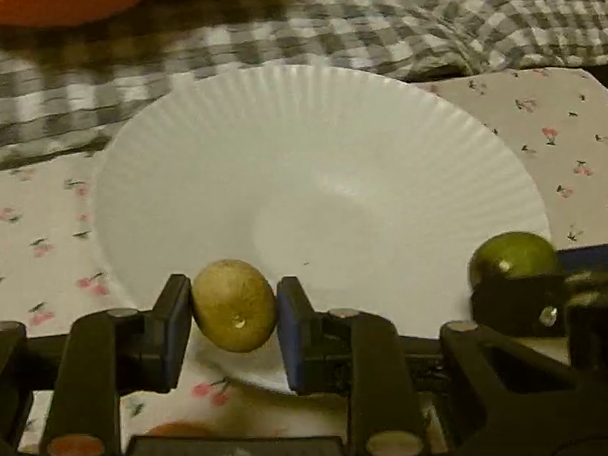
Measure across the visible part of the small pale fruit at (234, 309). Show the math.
Real span: about 2.5 cm
Opposite edges: (234, 260), (234, 351)
Span in pixels = 351 - 260 = 91 px
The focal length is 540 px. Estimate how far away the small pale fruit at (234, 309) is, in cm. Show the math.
Depth = focal length * real span / span in pixels = 540 * 2.5 / 91 = 14.8 cm
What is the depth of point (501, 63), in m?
0.39
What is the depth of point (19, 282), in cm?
23.9
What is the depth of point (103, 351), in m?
0.09
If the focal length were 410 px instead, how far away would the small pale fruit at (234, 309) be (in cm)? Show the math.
Depth = focal length * real span / span in pixels = 410 * 2.5 / 91 = 11.3 cm
